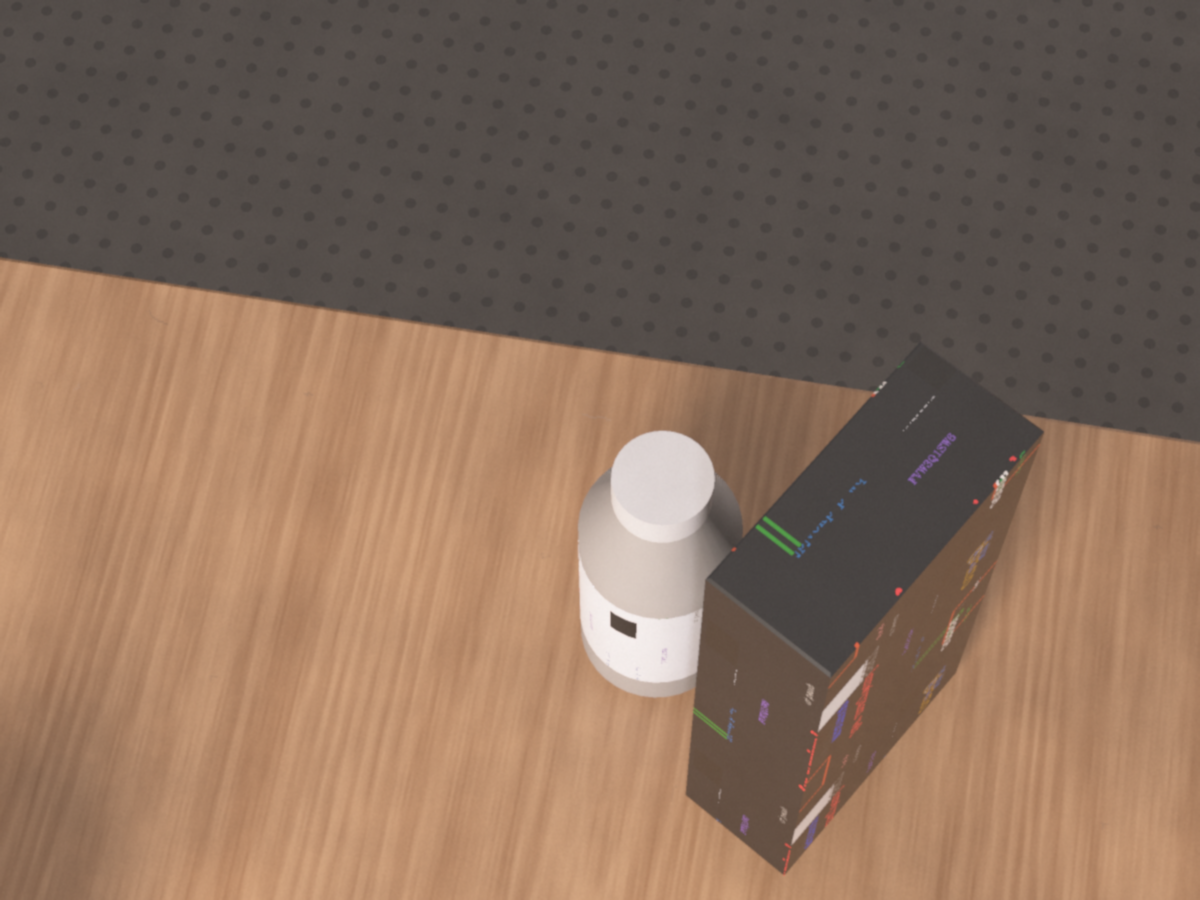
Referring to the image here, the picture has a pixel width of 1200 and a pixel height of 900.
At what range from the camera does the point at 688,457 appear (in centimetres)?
74.2

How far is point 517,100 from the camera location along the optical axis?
194.2cm

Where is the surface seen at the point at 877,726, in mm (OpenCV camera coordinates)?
(84, 84, 769)

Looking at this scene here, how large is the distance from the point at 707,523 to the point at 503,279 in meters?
1.14

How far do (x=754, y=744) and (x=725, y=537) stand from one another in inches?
2.62

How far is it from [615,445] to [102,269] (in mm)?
1079

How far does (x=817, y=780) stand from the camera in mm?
738

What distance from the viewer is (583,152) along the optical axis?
1.92 m

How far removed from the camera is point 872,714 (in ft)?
2.44

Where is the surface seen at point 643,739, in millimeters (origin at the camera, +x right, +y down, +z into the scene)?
(14, 95, 834)

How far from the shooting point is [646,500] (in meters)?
0.74

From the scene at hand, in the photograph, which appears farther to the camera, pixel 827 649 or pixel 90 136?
pixel 90 136

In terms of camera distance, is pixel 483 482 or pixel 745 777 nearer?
pixel 745 777

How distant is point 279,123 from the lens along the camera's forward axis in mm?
1934

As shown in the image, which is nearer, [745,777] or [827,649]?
[827,649]

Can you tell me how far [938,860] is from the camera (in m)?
0.82

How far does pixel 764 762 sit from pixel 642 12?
4.299 feet
